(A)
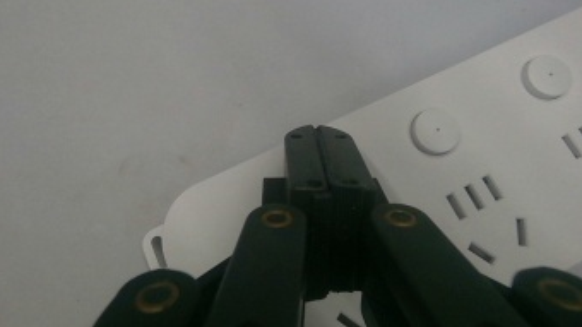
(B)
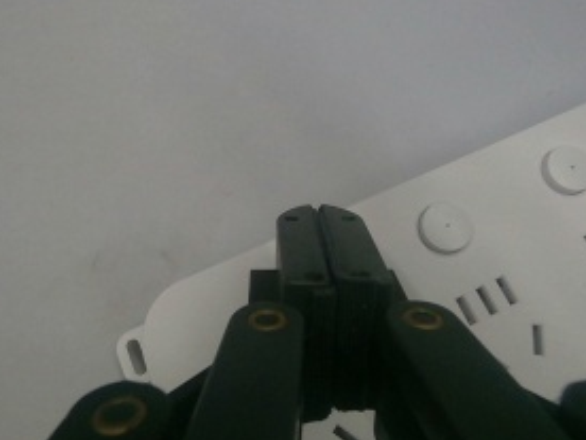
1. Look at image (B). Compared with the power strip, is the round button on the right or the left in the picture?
left
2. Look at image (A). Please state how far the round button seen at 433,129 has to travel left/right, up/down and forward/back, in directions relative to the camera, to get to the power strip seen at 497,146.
right by 20 millimetres, down by 5 millimetres and back by 0 millimetres
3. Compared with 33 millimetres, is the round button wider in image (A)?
nope
